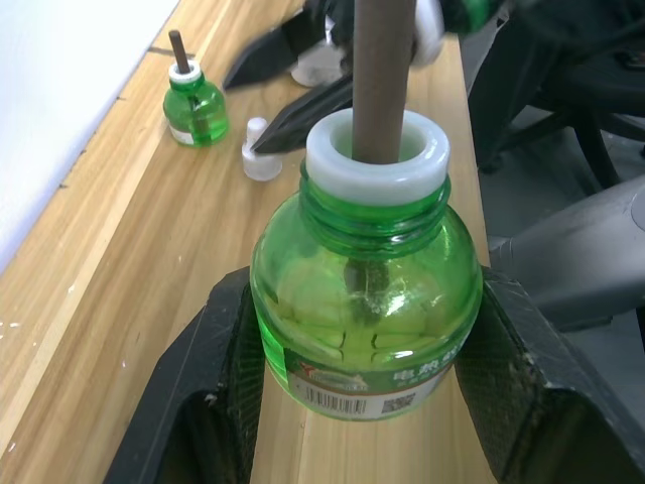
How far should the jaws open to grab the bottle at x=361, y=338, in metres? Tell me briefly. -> To fit around the bottle at x=361, y=338, the fingers should spread 0.040 m.
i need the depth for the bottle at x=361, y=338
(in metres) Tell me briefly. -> From the viewpoint of this photo, the bottle at x=361, y=338 is 0.063 m away.
